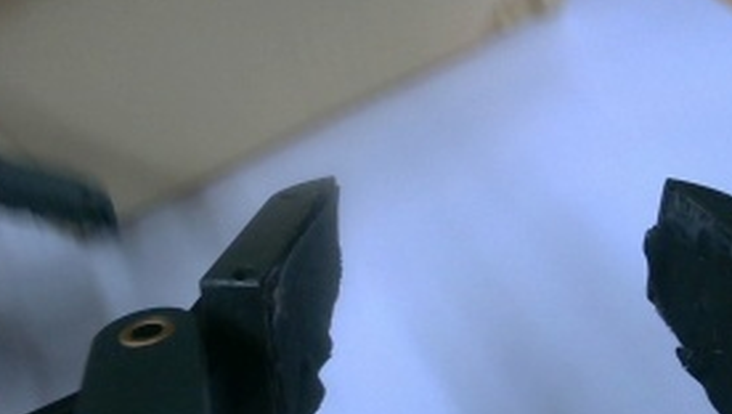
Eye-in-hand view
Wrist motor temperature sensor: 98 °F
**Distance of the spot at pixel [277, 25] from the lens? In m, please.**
approximately 0.28 metres

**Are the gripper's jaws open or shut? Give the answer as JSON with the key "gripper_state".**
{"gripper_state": "open"}

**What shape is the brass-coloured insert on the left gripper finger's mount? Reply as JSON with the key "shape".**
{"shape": "ring"}

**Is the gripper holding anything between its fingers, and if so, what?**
No, there is nothing held between the gripper's fingers.

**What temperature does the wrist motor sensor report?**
98 °F

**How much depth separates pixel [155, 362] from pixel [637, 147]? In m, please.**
approximately 0.23 metres

